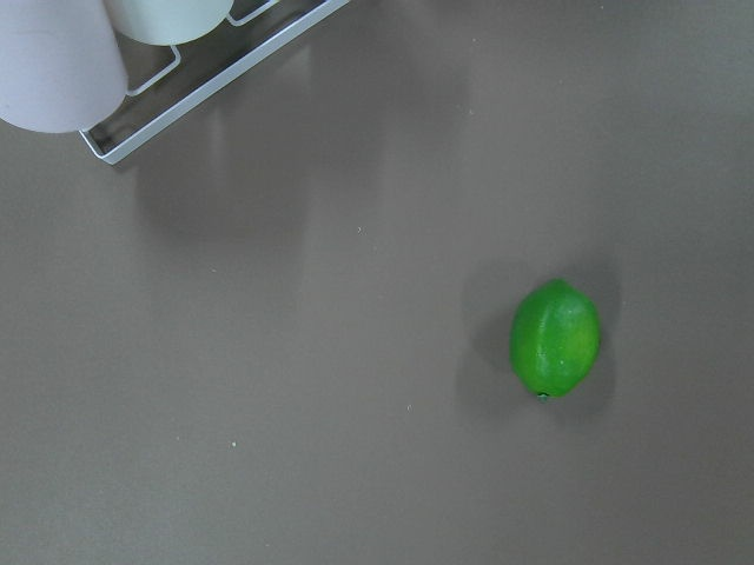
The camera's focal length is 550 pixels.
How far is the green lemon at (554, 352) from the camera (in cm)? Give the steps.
Actual span ≈ 7.0 cm
Edges: (554, 280), (554, 396)
Span in the image = 396 − 280 = 116 px
Depth = focal length × actual span ÷ span in the image = 550 × 7.0 ÷ 116 = 33.2 cm
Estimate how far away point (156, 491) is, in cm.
36.3
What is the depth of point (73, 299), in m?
0.375
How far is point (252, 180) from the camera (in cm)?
37.8
